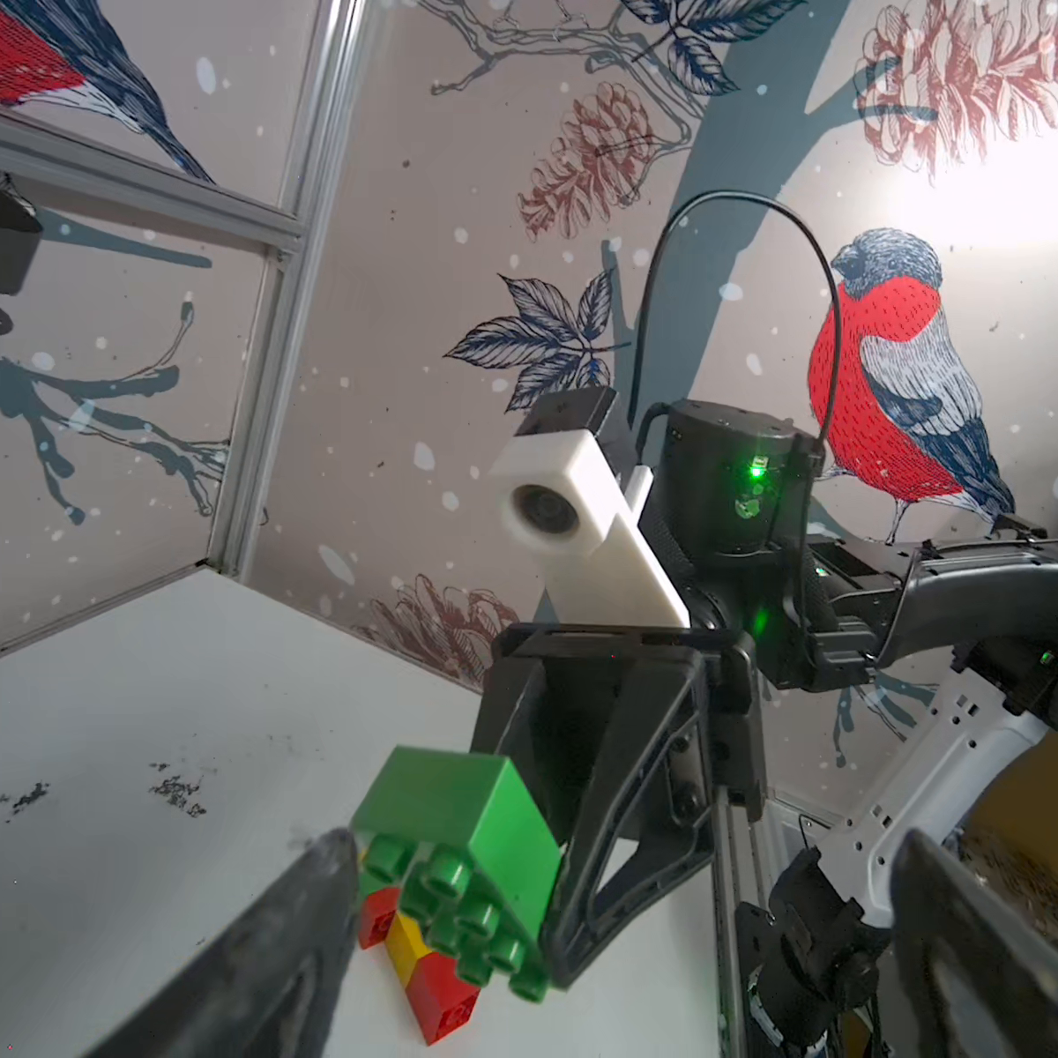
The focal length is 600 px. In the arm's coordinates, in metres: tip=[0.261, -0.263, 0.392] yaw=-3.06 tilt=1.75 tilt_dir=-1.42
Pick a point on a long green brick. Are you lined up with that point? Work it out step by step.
Long green brick: at (449, 821)
Going straight down, the gripper lands: below the image
Gap right in the image ~ -0.027 m
Gap up in the image ~ 0.021 m
Image right, in the arm's axes = (cos(yaw), sin(yaw)) = (cos(-3.06), sin(-3.06)) = (-0.997, -0.082)
Image up, in the arm's axes = (-sin(yaw), cos(yaw)) = (0.082, -0.997)
Move = gap right * image right + gap up * image up = -0.027 * (-0.997, -0.082) + 0.021 * (0.082, -0.997) = (0.029, -0.019) m
Goal = tip + move = (0.261, -0.263) + (0.029, -0.019) = (0.290, -0.282) m
Distance to move = sqrt(0.029**2 + (-0.019)**2) = 0.035 m
Lined up (within 0.02 m)? 0.035 >= 0.02, so no
